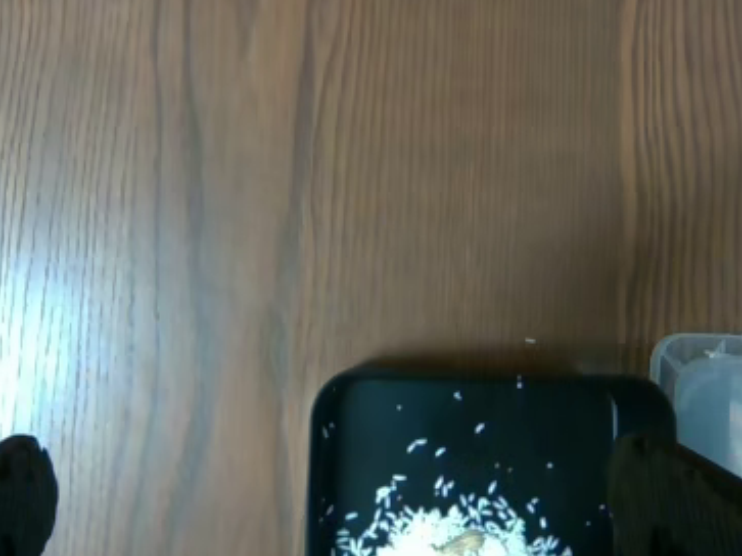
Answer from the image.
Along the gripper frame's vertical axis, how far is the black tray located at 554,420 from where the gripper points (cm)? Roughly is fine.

down 18 cm

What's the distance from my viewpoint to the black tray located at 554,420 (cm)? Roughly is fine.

37 cm

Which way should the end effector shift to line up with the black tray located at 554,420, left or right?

right

